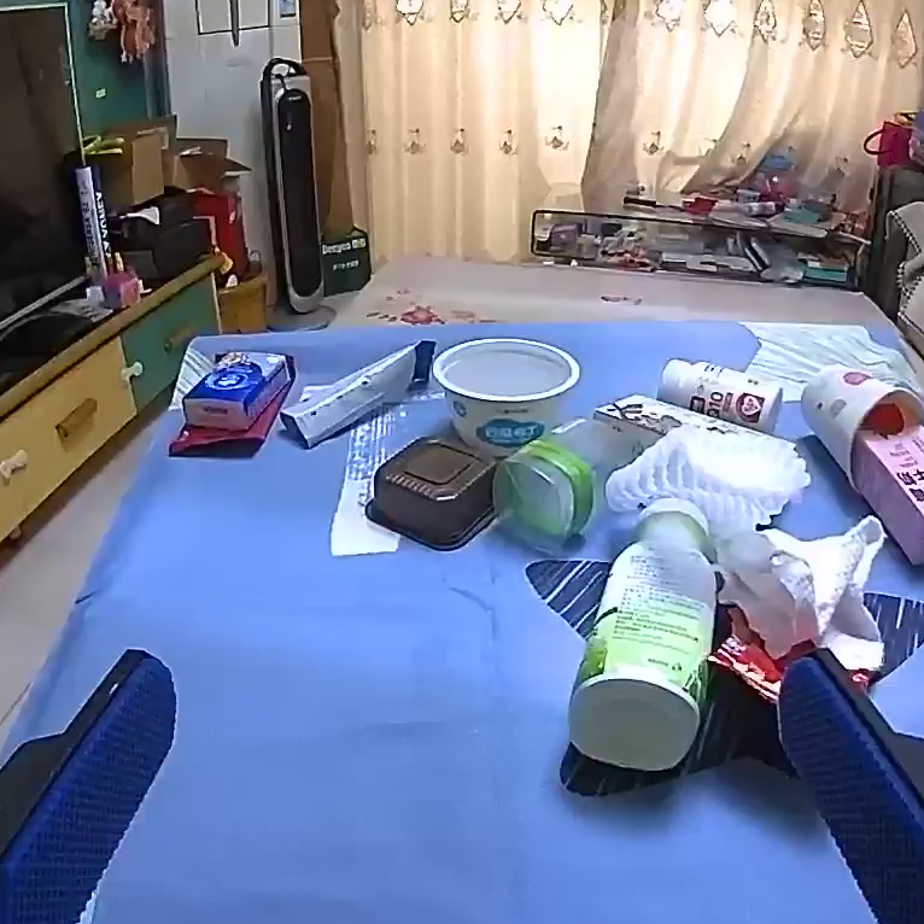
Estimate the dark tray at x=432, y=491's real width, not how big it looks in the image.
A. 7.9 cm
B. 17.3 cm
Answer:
A
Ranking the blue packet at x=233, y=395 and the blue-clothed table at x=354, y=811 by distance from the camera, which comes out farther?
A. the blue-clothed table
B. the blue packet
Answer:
B
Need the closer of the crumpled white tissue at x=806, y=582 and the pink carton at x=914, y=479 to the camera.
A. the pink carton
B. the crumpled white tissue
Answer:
B
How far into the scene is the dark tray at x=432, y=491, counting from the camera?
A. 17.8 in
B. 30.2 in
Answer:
A
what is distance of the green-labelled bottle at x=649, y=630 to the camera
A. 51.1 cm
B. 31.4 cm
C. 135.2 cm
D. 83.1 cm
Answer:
B
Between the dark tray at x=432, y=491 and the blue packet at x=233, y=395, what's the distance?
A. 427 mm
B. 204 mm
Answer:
B
